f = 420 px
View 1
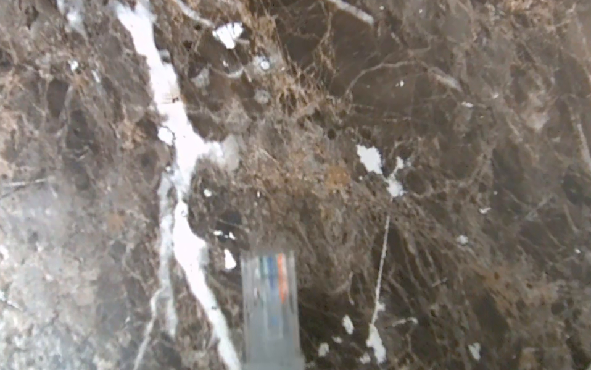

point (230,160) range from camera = 5.3 in
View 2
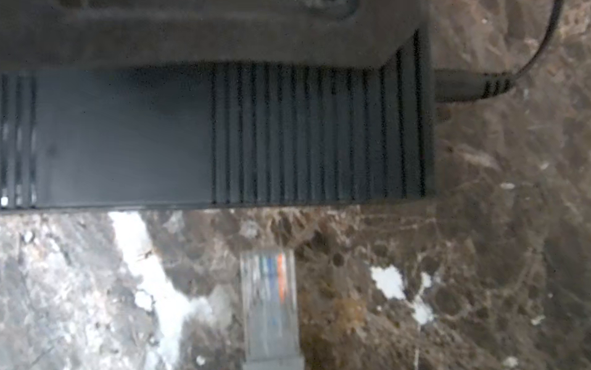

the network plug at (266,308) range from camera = 3.7 in
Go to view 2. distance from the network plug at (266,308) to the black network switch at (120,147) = 1.8 in
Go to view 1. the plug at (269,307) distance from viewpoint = 3.7 in
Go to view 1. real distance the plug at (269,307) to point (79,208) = 2.7 in
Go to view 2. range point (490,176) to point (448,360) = 2.0 in
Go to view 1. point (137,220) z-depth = 4.9 in
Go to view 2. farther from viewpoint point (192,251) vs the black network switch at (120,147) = Point (192,251)
